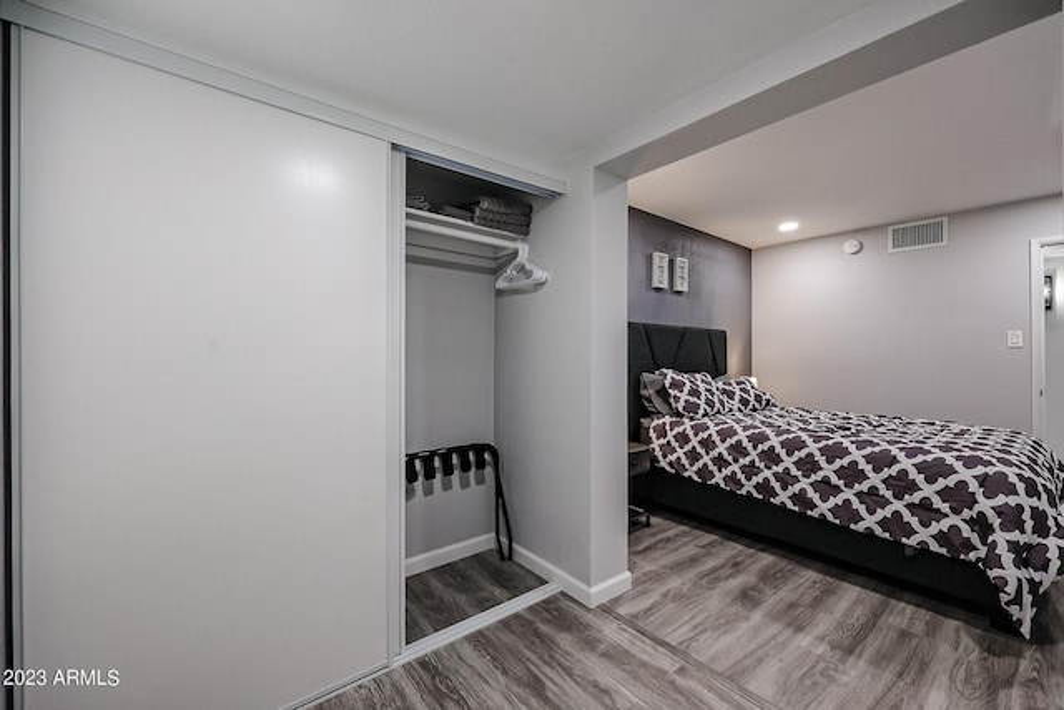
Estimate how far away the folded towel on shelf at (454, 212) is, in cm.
230.5
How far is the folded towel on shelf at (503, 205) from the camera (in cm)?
237.0
